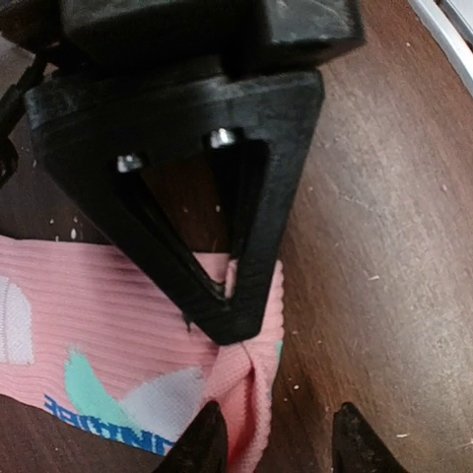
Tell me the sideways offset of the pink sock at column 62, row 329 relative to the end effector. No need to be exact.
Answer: About 9 cm to the left, I think.
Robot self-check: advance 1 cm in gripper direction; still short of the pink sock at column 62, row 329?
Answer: Yes.
